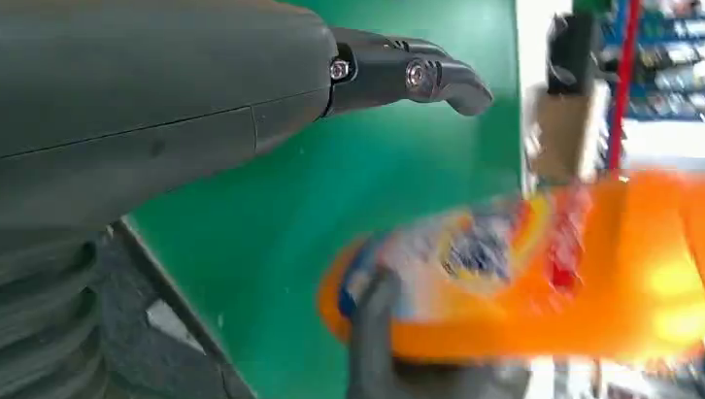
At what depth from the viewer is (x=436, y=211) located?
63.4 cm

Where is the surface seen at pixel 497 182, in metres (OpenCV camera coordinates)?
(0.305, -0.037, 0.855)

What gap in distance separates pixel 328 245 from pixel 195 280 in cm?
15.4

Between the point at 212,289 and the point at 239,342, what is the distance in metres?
0.061

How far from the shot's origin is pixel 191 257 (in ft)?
1.050

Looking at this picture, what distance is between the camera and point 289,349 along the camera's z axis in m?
0.418

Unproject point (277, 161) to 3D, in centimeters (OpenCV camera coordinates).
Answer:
(-6.6, -3.4, 37.5)

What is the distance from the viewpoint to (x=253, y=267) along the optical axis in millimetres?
371

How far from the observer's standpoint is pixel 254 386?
1.274 feet

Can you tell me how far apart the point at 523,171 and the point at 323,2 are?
76.5 cm

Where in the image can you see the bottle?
[584,269]

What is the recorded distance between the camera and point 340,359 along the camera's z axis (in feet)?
1.608

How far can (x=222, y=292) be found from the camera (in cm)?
34.7

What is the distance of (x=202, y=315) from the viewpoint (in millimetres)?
335
